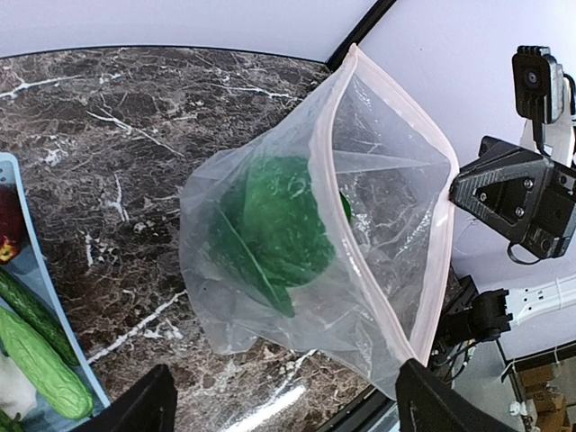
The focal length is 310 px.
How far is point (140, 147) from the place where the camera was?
1.326 feet

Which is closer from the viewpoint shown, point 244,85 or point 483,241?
point 244,85

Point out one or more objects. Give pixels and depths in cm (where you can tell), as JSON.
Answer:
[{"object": "red fruit", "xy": [7, 236]}, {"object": "pink zipper", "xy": [441, 225], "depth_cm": 17.4}]

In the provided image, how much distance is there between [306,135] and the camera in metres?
0.146

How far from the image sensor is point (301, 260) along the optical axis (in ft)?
0.515

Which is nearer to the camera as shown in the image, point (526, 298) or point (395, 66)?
point (526, 298)

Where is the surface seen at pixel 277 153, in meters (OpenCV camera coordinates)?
(-0.001, -0.035, 0.168)

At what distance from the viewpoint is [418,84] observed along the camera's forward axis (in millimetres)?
699

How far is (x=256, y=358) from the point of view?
1.147ft

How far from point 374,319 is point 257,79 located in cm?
59.5

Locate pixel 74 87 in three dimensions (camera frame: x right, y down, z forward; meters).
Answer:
(-0.327, -0.205, 0.385)

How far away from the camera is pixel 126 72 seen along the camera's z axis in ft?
1.473

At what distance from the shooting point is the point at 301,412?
0.339 metres

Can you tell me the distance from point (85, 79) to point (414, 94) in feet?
2.457

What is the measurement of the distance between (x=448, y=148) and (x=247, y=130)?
16.03 inches

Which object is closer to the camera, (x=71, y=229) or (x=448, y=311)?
(x=71, y=229)

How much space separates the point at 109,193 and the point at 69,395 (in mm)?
245

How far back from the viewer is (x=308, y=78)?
0.720 m
